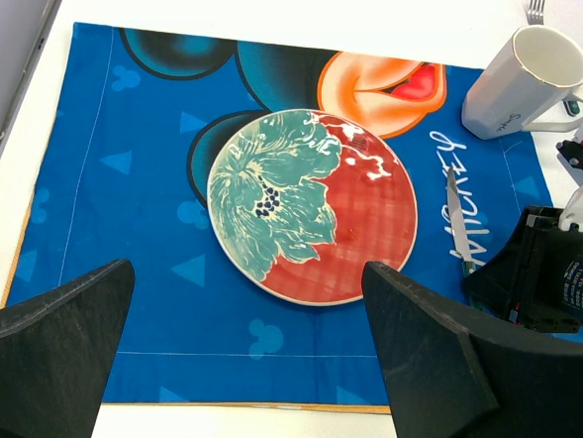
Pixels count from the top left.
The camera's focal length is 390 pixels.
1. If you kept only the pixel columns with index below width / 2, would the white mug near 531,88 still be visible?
No.
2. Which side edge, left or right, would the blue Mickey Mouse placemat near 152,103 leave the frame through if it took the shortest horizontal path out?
Left.
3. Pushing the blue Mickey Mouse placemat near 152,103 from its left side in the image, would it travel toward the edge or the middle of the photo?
The middle.
